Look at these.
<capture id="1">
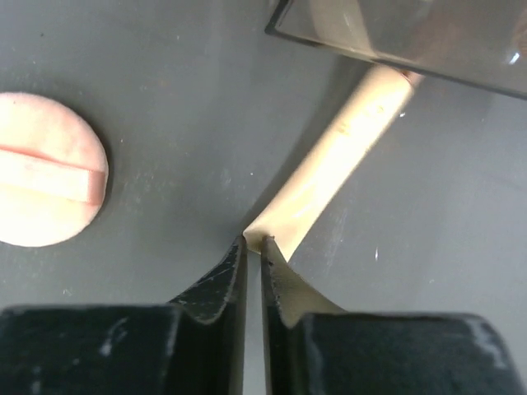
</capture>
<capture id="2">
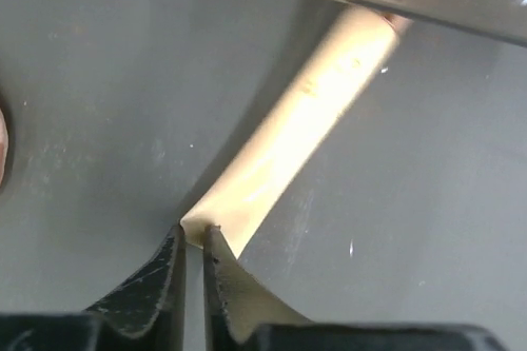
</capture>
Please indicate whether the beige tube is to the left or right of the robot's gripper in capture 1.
right

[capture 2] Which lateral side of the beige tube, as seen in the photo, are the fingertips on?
left

